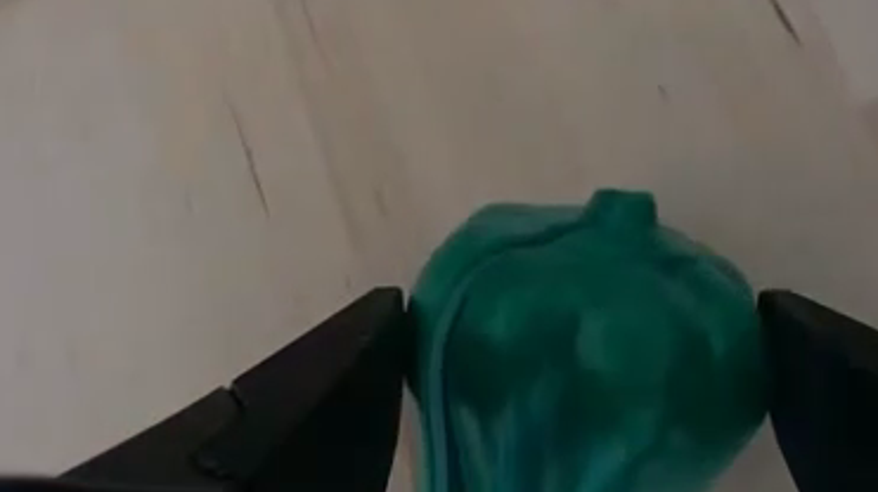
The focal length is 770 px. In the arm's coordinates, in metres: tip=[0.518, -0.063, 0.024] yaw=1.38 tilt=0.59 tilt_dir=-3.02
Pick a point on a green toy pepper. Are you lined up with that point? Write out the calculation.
Green toy pepper: at (583, 384)
Going straight down, the gripper lands at: (582, 329)
Offset right in the picture ≈ 0.002 m
Offset up in the picture ≈ -0.008 m
Picture right, in the arm's axes = (cos(yaw), sin(yaw)) = (cos(1.38), sin(1.38)) = (0.190, 0.982)
Picture up, in the arm's axes = (-sin(yaw), cos(yaw)) = (-0.982, 0.190)
Move = offset right × picture right + offset up × picture up = 0.002 × (0.190, 0.982) + (-0.008) × (-0.982, 0.190) = (0.008, 0.000) m
Goal = tip + move = (0.518, -0.063) + (0.008, 0.000) = (0.526, -0.063) m
Length of the move = √(0.008² + 0.000²) = 0.008 m
Lined up (within 0.02 m)? 0.008 < 0.02, so yes
